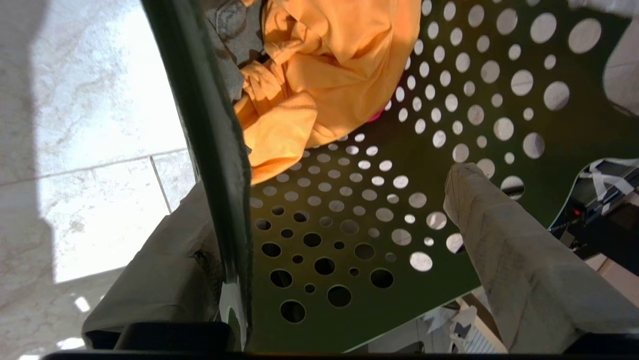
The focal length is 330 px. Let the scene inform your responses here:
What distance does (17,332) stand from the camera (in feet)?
1.619

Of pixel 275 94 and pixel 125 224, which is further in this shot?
pixel 125 224

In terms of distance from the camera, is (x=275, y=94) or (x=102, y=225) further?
(x=102, y=225)

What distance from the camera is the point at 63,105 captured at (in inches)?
14.26

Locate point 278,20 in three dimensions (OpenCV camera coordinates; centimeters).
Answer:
(-3.6, -15.4, 30.8)

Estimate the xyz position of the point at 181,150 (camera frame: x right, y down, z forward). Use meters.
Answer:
(-0.184, -0.044, 0.445)

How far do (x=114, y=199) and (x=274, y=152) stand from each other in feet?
0.886

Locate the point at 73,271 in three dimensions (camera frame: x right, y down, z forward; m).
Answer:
(-0.356, 0.130, 0.474)

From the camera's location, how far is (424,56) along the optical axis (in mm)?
325

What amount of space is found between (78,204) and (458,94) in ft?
1.561

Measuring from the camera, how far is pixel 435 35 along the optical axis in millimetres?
309

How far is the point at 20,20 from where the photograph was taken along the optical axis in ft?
1.029

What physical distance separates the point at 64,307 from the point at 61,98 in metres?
0.338

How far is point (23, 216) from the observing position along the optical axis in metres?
0.407

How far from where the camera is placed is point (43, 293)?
1.557 ft

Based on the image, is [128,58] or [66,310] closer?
[128,58]

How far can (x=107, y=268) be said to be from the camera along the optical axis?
19.39 inches

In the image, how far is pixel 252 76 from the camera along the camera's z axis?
0.322 m

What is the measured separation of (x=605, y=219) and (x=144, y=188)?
1.086m

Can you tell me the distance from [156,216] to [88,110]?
0.557ft

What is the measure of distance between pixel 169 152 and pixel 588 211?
0.980 metres
